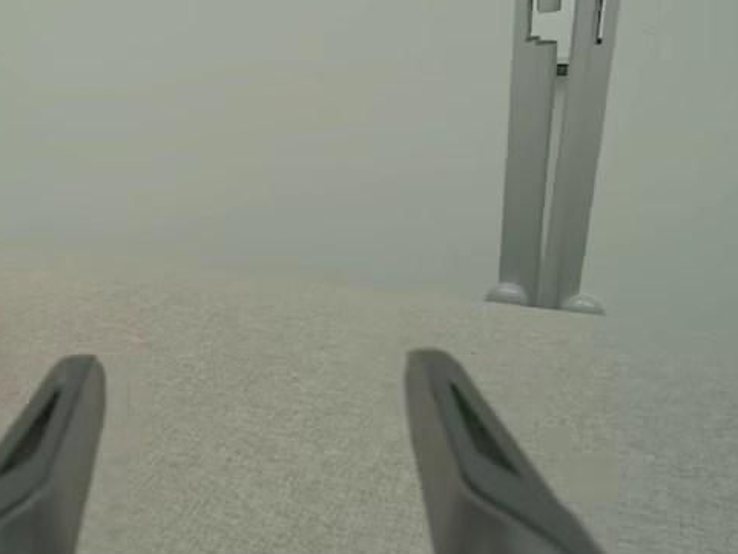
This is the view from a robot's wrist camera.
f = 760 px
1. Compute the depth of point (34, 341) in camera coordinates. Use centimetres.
Looks like 41.7cm.
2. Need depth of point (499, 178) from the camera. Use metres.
I'd say 0.745m.
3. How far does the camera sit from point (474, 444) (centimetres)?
Point (474, 444) sits about 9.5cm away.
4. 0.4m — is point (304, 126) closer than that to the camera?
No.
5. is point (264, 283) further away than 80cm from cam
No.
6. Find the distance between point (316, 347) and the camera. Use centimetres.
41.0cm or so.
